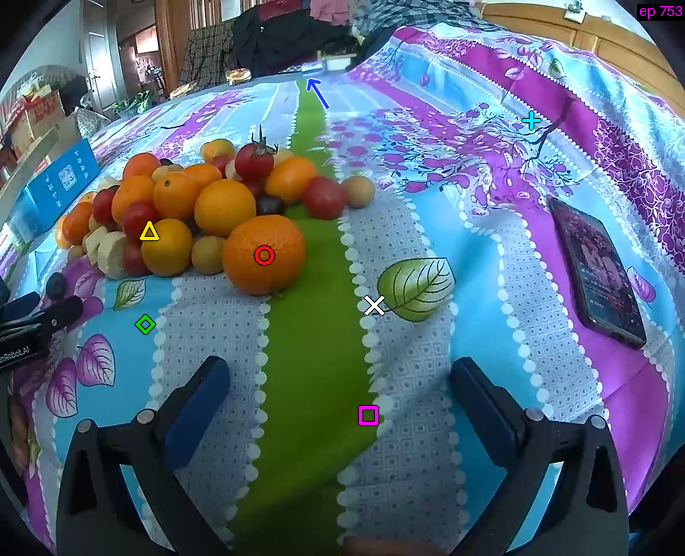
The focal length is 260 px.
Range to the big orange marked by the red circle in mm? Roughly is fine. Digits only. 113
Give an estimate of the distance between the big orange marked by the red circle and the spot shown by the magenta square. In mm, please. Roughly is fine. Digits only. 79
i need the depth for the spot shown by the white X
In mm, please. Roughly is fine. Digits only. 124
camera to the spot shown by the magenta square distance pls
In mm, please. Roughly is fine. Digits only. 89
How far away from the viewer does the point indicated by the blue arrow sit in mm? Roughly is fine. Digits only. 633
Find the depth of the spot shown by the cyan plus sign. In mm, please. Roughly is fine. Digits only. 276
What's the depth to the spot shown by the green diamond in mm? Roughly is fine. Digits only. 112
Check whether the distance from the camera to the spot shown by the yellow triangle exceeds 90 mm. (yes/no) yes
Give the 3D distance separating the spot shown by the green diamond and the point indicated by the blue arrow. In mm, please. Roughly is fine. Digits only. 841
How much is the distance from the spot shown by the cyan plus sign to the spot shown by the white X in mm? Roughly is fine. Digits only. 424
